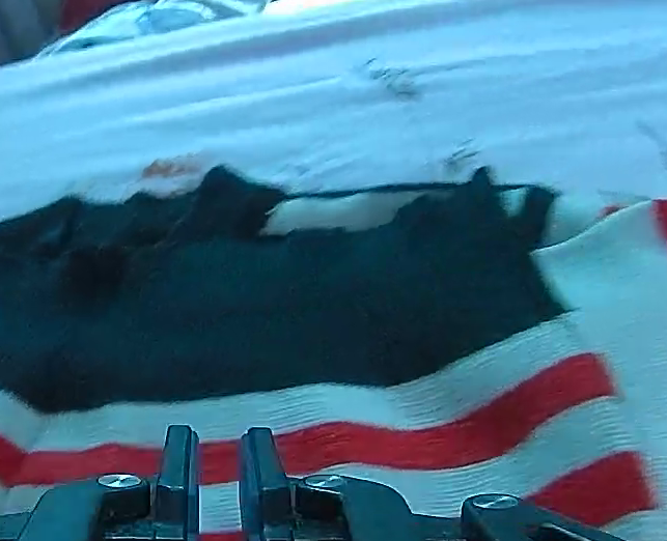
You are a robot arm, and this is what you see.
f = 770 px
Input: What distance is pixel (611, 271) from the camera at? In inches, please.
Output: Maybe 10.5 inches.
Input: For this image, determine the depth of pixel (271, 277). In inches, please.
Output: About 12.3 inches from the camera.
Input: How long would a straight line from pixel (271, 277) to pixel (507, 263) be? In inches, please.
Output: roughly 3.8 inches
